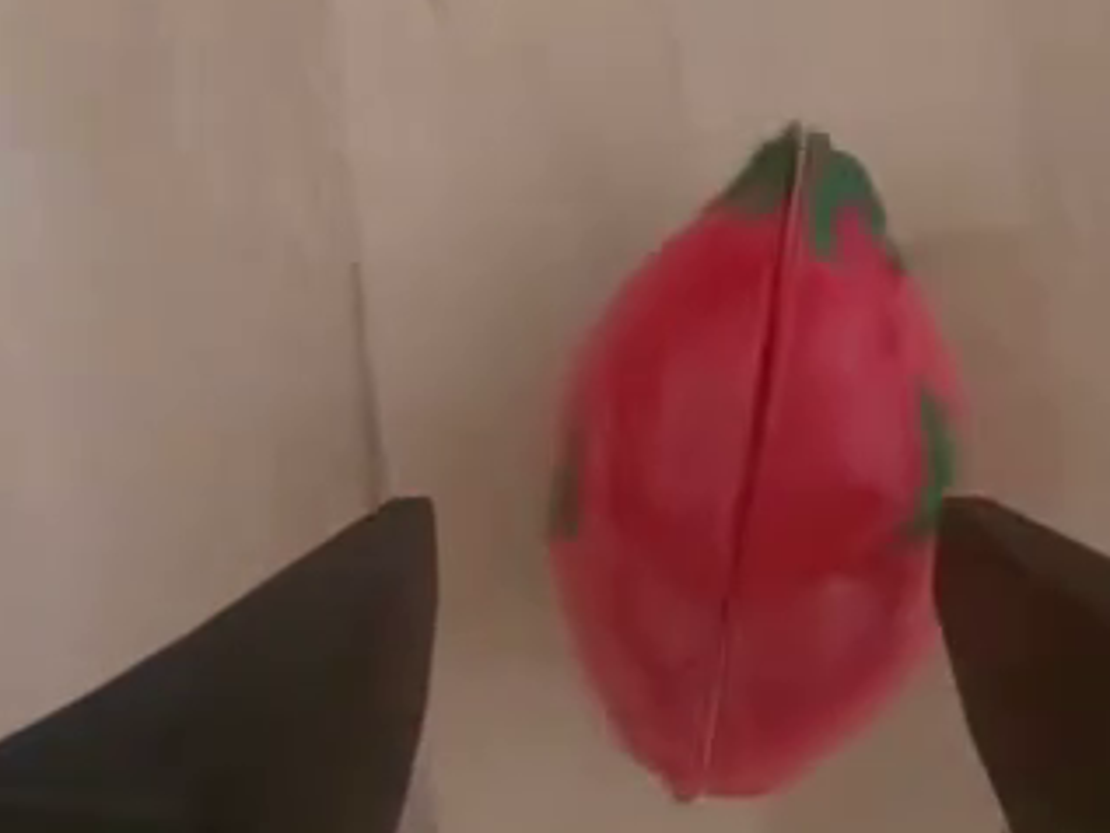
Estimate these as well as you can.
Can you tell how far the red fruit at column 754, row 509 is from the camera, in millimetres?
116
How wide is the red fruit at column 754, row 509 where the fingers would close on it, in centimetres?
4.5
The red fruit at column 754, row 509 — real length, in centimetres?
7.3
